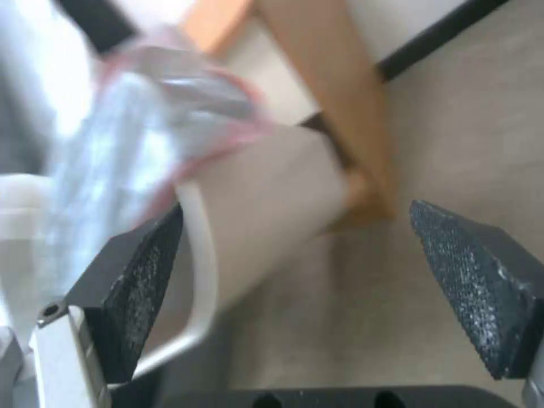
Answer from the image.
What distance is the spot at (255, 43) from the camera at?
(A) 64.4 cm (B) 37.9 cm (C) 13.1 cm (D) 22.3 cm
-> (B) 37.9 cm
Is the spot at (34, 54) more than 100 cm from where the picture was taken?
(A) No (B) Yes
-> (A) No
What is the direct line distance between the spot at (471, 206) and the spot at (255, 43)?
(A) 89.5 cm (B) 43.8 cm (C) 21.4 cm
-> (B) 43.8 cm
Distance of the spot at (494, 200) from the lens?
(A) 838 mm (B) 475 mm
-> (B) 475 mm
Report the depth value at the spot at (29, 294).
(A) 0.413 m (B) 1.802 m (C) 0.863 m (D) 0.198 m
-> (A) 0.413 m
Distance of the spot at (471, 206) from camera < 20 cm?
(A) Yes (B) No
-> (B) No
